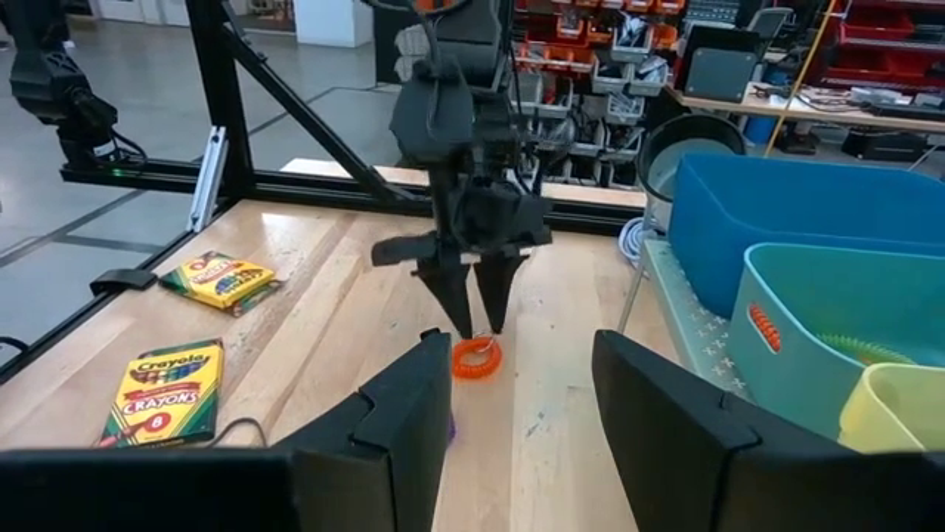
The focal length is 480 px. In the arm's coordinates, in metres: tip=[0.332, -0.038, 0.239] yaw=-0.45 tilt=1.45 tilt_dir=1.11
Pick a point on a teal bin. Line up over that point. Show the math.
Teal bin: pixel (858, 296)
Where the gripper would land: below the image
Error right in the image ≈ 0.209 m
Error up in the image ≈ 0.140 m
Image right, in the arm's axes = (cos(yaw), sin(yaw)) = (cos(-0.45), sin(-0.45)) = (0.900, -0.435)
Image up, in the arm's axes = (-sin(yaw), cos(yaw)) = (0.435, 0.900)
Move = error right × image right + error up × image up = 0.209 × (0.900, -0.435) + 0.140 × (0.435, 0.900) = (0.249, 0.035) m
New position = tip + move = (0.332, -0.038) + (0.249, 0.035) = (0.581, -0.003) m
Length of the move = √(0.249² + 0.035²) = 0.251 m
Lined up already (within 0.02 m)? 0.251 ≥ 0.02, so no
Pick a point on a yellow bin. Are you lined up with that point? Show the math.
Yellow bin: pixel (901, 433)
Where the gripper would land: below the image
Error right in the image ≈ 0.123 m
Error up in the image ≈ 0.017 m
Image right, in the arm's axes = (cos(yaw), sin(yaw)) = (cos(-0.45), sin(-0.45)) = (0.900, -0.435)
Image up, in the arm's axes = (-sin(yaw), cos(yaw)) = (0.435, 0.900)
Move = error right × image right + error up × image up = 0.123 × (0.900, -0.435) + 0.017 × (0.435, 0.900) = (0.118, -0.038) m
New position = tip + move = (0.332, -0.038) + (0.118, -0.038) = (0.450, -0.076) m
Length of the move = √(0.118² + (-0.038)²) = 0.124 m
Lined up (within 0.02 m)? 0.124 ≥ 0.02, so no
